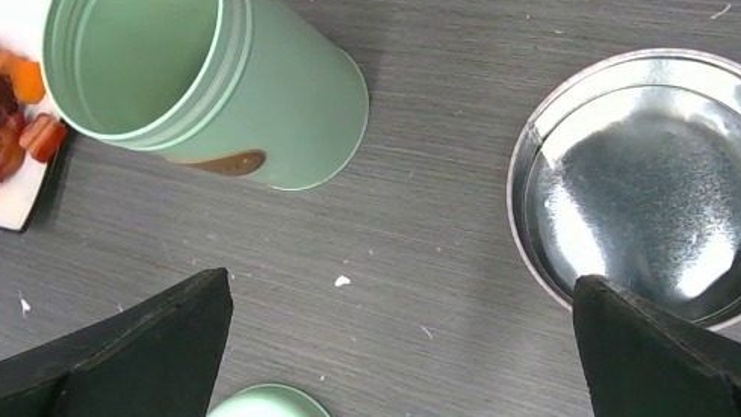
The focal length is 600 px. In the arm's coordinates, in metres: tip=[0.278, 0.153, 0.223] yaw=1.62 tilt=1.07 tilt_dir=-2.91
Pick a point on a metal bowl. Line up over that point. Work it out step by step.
Metal bowl: pixel (666, 185)
Going straight down, the gripper lands at: (520, 300)
Gap right in the picture ≈ 0.083 m
Gap up in the picture ≈ 0.061 m
Picture right, in the arm's axes = (cos(yaw), sin(yaw)) = (cos(1.62), sin(1.62)) = (-0.049, 0.999)
Picture up, in the arm's axes = (-sin(yaw), cos(yaw)) = (-0.999, -0.049)
Move = gap right × picture right + gap up × picture up = 0.083 × (-0.049, 0.999) + 0.061 × (-0.999, -0.049) = (-0.065, 0.080) m
New position = tip + move = (0.278, 0.153) + (-0.065, 0.080) = (0.213, 0.233) m
Length of the move = √((-0.065)² + 0.080²) = 0.103 m
Already lined up (within 0.02 m)? 0.103 ≥ 0.02, so no
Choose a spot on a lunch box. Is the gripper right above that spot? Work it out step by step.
Lunch box: pixel (191, 56)
Going straight down, the gripper lands at: (520, 300)
Gap right in the picture ≈ -0.177 m
Gap up in the picture ≈ 0.144 m
Picture right, in the arm's axes = (cos(yaw), sin(yaw)) = (cos(1.62), sin(1.62)) = (-0.049, 0.999)
Picture up, in the arm's axes = (-sin(yaw), cos(yaw)) = (-0.999, -0.049)
Move = gap right × picture right + gap up × picture up = -0.177 × (-0.049, 0.999) + 0.144 × (-0.999, -0.049) = (-0.135, -0.184) m
New position = tip + move = (0.278, 0.153) + (-0.135, -0.184) = (0.143, -0.031) m
Length of the move = √((-0.135)² + (-0.184)²) = 0.228 m
Lined up (within 0.02 m)? 0.228 ≥ 0.02, so no
